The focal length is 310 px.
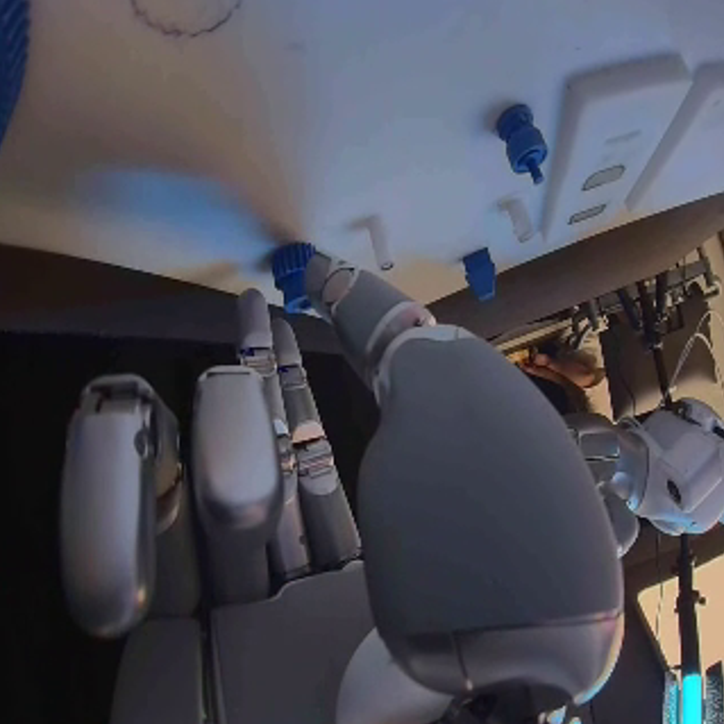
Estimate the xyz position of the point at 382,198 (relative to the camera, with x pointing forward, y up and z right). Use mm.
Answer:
(118, 53, 8)

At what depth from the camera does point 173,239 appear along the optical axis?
9.8cm

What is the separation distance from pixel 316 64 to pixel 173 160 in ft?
0.14

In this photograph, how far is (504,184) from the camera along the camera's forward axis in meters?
0.13

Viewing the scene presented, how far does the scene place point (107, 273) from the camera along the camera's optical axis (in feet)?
0.35

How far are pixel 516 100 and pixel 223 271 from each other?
0.13m

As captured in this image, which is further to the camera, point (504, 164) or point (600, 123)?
point (504, 164)

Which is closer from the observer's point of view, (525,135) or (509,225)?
(525,135)

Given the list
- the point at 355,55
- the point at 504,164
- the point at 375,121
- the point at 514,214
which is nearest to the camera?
the point at 355,55

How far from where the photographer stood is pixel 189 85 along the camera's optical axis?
53 millimetres

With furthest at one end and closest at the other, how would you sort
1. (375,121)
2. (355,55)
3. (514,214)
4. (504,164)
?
(514,214), (504,164), (375,121), (355,55)

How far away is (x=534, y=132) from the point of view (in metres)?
0.08

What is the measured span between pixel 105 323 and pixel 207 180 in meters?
0.12

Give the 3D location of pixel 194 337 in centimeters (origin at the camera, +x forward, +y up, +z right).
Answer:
(20.2, 1.6, -12.1)

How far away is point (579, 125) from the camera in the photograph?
0.268 ft

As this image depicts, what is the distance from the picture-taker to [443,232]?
0.514 ft

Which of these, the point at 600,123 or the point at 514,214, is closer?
the point at 600,123

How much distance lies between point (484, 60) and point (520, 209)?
87mm

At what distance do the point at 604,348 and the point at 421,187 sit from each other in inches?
55.81

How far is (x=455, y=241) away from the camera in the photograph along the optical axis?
0.556 ft

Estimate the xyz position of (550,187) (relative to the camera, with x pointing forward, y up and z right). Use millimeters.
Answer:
(128, 72, 93)

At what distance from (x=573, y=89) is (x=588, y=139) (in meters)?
0.02

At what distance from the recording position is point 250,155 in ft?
0.26
